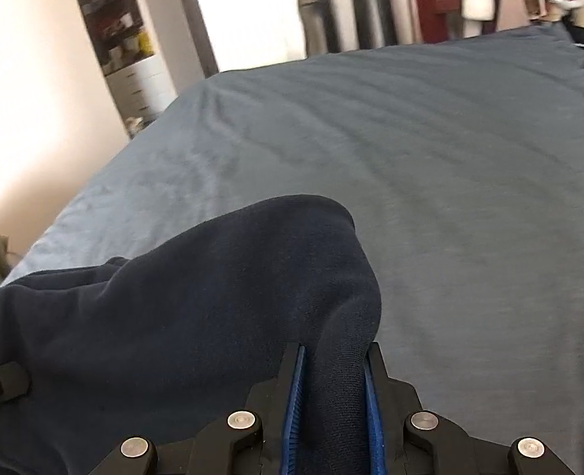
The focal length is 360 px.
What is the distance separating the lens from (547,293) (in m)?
0.297

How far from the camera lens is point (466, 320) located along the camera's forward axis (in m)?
0.305

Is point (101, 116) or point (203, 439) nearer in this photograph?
point (203, 439)

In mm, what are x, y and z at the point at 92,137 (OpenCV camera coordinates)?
(-1418, -709, 2168)

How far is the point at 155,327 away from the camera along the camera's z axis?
0.139m

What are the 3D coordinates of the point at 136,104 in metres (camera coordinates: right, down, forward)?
(-1.638, -1.377, 3.283)

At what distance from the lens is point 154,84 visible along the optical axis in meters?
3.055

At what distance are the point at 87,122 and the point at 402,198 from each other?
2.409 meters

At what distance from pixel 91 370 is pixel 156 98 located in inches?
140.28

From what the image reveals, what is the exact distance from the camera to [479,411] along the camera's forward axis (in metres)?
0.236

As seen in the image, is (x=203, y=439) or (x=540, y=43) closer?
(x=203, y=439)

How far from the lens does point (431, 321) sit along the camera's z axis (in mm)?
315

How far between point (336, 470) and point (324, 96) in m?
0.882

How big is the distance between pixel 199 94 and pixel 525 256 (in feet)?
3.901

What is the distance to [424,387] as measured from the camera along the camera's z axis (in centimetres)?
26.8

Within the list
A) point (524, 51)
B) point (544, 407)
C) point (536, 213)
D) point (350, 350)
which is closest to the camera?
point (350, 350)

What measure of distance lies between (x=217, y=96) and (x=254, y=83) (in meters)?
0.130

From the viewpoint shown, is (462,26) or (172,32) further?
(172,32)

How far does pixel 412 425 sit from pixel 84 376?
14.6 centimetres

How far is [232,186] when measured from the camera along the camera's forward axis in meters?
0.607

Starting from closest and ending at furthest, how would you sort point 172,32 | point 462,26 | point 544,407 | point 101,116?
point 544,407 < point 462,26 < point 101,116 < point 172,32

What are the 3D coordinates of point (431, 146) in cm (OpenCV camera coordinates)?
(23.2, -15.8, 56.1)

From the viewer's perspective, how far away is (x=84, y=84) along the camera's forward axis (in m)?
2.037
